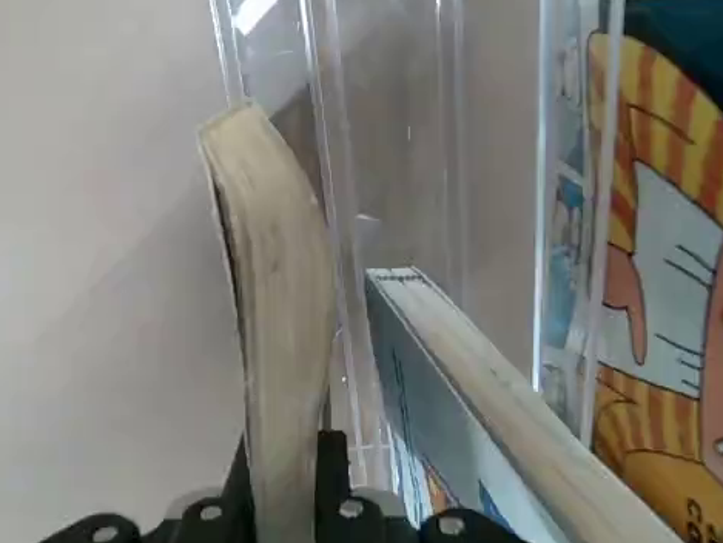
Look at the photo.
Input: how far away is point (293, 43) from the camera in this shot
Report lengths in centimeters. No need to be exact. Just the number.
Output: 29
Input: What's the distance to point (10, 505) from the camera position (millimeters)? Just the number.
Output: 411
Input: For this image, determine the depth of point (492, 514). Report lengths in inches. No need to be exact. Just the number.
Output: 6
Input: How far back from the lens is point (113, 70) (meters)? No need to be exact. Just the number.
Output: 0.29
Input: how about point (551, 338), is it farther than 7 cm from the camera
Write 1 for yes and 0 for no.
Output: 1
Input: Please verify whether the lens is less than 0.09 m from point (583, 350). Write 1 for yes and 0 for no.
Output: 0
